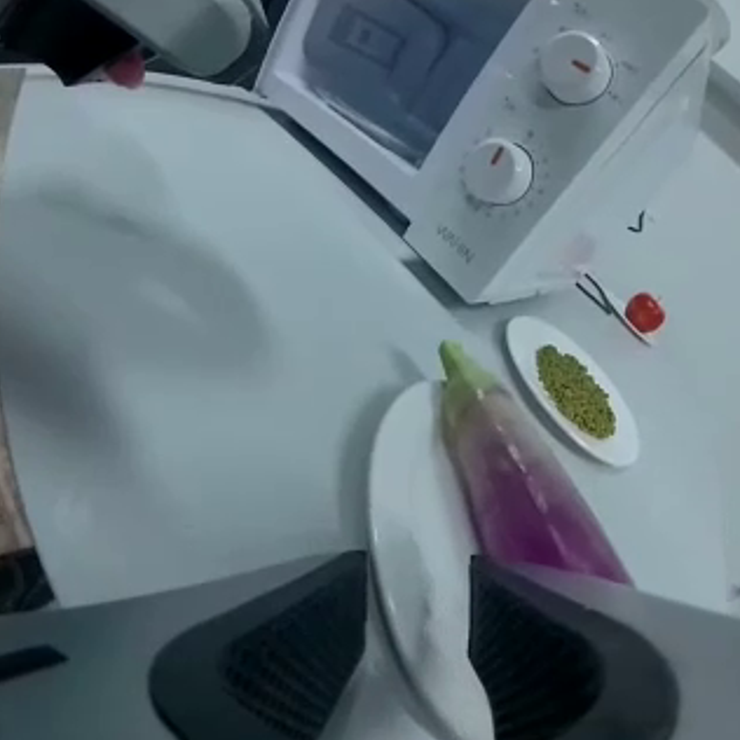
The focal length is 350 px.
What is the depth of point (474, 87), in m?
0.22
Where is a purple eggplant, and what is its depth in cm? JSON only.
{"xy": [525, 488], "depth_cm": 13.3}
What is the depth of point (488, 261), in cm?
22.6
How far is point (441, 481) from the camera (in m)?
0.15
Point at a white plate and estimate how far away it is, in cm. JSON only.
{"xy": [399, 535], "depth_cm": 12.3}
